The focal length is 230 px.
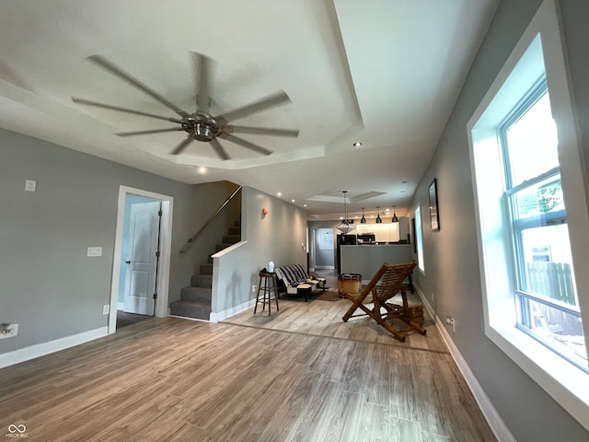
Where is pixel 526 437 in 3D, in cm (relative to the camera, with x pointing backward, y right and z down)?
(-111, 111, 104)

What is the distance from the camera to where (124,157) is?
10.2 feet

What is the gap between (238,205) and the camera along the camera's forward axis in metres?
6.45

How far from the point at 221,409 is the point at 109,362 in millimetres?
1561

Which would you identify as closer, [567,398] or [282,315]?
[567,398]

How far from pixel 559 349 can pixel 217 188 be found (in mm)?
5414

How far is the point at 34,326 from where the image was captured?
247cm

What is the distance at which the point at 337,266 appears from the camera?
34.1 feet

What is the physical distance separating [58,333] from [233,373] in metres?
2.20

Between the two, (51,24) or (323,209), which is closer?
(51,24)

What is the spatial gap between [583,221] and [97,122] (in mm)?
3547

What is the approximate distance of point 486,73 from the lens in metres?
1.38

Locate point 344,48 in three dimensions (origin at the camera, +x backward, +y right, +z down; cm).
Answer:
(-146, 32, -109)

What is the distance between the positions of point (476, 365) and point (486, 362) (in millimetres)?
244

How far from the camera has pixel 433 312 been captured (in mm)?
3465

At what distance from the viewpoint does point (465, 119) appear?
177 centimetres

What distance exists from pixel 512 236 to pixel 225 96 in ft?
7.77

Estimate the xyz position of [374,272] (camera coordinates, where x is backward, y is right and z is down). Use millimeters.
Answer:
(-7012, 2415, 1550)

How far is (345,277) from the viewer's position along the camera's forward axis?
15.3 ft

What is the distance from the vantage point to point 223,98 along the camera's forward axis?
2029 mm

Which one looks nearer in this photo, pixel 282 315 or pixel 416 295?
pixel 282 315

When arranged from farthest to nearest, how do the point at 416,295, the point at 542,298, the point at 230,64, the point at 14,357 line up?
1. the point at 416,295
2. the point at 14,357
3. the point at 230,64
4. the point at 542,298

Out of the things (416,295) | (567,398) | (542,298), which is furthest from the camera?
(416,295)
